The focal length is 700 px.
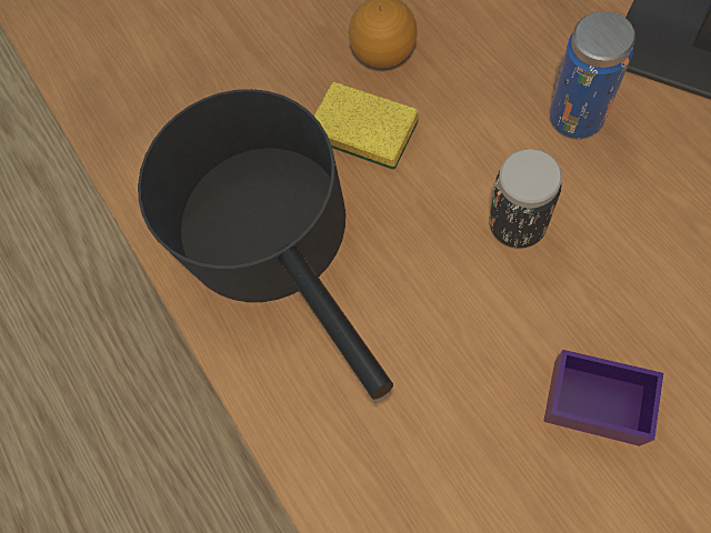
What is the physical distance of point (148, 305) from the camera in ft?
5.269

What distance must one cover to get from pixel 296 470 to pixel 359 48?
0.476 m

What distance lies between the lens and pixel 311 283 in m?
0.635

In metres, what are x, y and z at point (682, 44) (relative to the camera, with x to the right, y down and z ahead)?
(0.378, -0.256, 0.810)

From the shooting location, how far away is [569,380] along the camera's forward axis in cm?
69.8

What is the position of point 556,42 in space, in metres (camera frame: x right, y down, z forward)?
(0.241, -0.269, 0.842)

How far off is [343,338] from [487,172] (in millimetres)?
299

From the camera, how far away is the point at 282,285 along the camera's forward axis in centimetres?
73.1

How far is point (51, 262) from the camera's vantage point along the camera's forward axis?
65.87 inches

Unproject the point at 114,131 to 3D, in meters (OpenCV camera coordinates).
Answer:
(-0.299, -0.168, 0.867)

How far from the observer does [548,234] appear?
0.757m

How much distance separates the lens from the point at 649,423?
25.12 inches

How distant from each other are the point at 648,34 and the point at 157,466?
1.220 meters

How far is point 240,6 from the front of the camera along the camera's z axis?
0.915 meters

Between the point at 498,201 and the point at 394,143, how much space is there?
15.9 cm

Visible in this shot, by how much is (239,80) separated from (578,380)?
0.534m

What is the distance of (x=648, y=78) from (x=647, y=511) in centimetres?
47.6

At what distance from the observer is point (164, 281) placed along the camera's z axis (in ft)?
2.583
